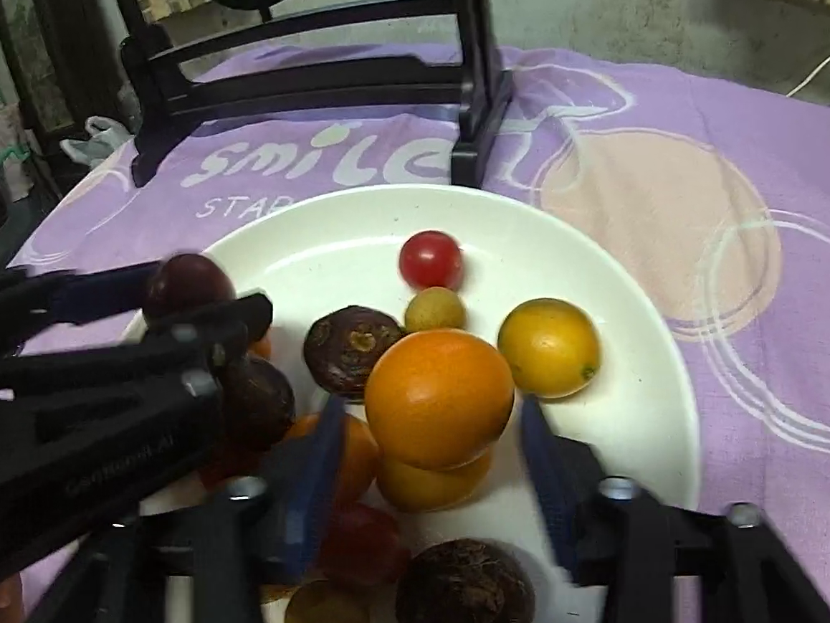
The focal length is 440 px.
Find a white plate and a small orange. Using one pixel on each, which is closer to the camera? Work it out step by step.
White plate: pixel (322, 254), depth: about 23.2 cm
Small orange: pixel (441, 391), depth: about 10.6 cm
Comparison: 10.6 < 23.2
Closer to the camera: small orange
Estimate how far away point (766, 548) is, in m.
0.053
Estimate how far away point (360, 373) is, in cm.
16.7
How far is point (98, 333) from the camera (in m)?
0.232
